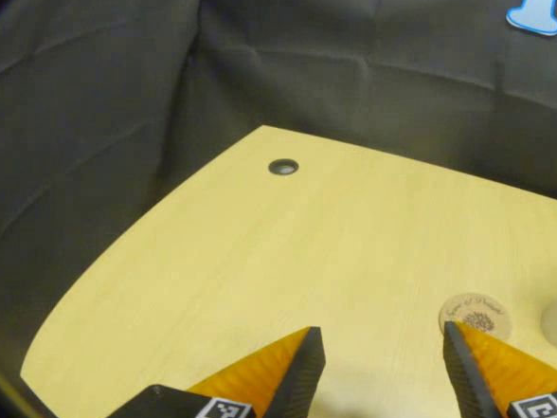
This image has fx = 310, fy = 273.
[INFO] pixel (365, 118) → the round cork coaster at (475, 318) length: 0.645 m
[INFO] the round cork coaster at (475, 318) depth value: 0.317 m
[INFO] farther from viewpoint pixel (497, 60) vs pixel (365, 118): pixel (365, 118)
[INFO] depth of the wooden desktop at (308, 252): 0.450 m
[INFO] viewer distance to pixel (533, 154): 0.541 m
